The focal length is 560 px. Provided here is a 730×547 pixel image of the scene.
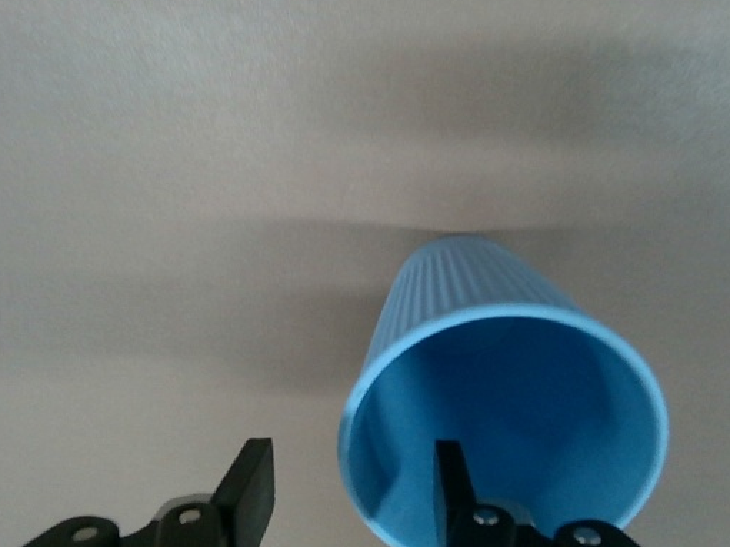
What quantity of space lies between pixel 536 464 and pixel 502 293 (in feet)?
0.24

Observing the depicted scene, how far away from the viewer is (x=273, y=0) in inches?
7.74

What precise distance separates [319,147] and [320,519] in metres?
0.18

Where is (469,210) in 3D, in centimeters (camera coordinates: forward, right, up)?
(21.9, 4.2, 2.5)

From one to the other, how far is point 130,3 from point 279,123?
0.07 m

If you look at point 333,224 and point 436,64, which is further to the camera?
point 333,224

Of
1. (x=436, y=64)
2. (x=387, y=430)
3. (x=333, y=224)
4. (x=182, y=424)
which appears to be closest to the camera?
(x=387, y=430)

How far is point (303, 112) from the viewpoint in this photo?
209mm

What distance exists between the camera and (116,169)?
0.22 m

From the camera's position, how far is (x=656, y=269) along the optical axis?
0.734 ft

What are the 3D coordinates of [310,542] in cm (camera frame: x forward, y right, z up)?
(28.0, -2.8, -13.7)

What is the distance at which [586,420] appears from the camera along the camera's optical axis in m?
0.17

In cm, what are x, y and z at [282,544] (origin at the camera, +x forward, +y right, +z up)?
(28.2, -4.2, -13.9)

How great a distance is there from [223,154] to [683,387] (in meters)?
0.22

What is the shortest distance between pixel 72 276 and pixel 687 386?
0.895 feet

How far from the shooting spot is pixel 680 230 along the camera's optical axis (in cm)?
21.8

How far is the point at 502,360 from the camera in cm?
22.9

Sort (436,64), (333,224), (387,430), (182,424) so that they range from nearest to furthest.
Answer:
(387,430) < (436,64) < (333,224) < (182,424)

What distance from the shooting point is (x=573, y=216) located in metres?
0.22

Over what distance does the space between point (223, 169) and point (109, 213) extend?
0.168ft

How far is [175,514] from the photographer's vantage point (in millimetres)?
117

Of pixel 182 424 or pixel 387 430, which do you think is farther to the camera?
pixel 182 424
